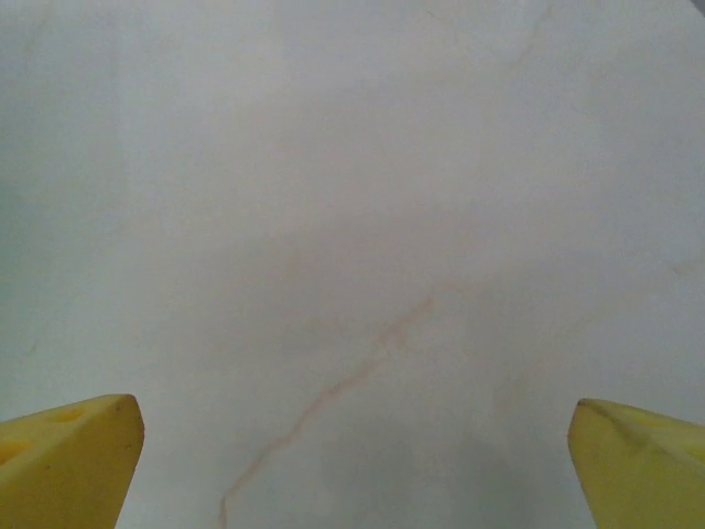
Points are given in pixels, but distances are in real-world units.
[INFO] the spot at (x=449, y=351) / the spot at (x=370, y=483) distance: 2.0 inches
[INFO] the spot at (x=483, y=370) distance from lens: 5.9 inches
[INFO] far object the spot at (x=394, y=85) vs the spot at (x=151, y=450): the spot at (x=394, y=85)
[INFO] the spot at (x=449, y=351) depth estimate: 6.1 inches
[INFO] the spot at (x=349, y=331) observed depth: 6.2 inches
